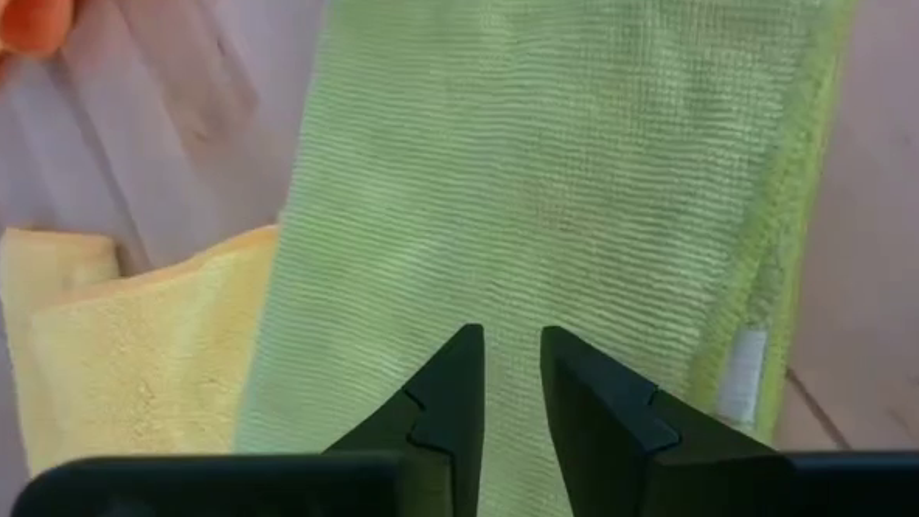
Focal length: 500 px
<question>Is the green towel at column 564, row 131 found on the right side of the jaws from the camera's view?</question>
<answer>Yes.</answer>
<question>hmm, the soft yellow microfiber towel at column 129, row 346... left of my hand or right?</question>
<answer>Confirmed: left.</answer>
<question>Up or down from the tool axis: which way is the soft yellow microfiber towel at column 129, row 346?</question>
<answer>The gripper should go down.</answer>
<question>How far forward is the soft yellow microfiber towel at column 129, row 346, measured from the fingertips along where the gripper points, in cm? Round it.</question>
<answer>Close to 8 cm.</answer>
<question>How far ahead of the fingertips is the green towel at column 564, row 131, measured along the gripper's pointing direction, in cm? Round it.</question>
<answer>4 cm along the approach axis.</answer>
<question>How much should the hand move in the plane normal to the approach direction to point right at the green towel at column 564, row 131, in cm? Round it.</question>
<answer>Go 1 cm right and 4 cm up.</answer>
